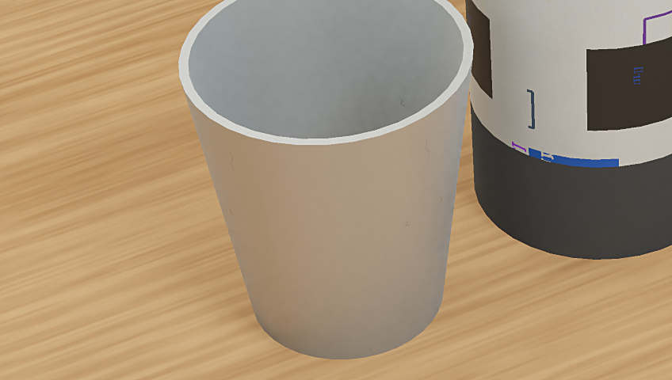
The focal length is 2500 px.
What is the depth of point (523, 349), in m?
0.810
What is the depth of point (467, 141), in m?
0.896
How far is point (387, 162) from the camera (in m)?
0.750
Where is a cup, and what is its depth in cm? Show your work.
Position in the image: (339, 202)
Edge pixels: (211, 179), (456, 179)
Span in the image = 456 − 211 = 245 px
True span ≈ 7.7 cm
Depth = focal length × true span / span in the image = 2500 × 7.7 / 245 = 78.6 cm
